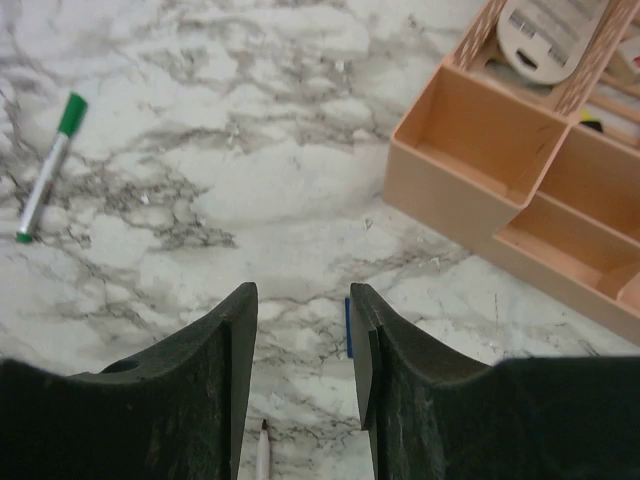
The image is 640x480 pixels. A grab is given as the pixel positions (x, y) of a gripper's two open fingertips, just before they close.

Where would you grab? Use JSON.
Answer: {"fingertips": [[40, 165], [70, 169]]}

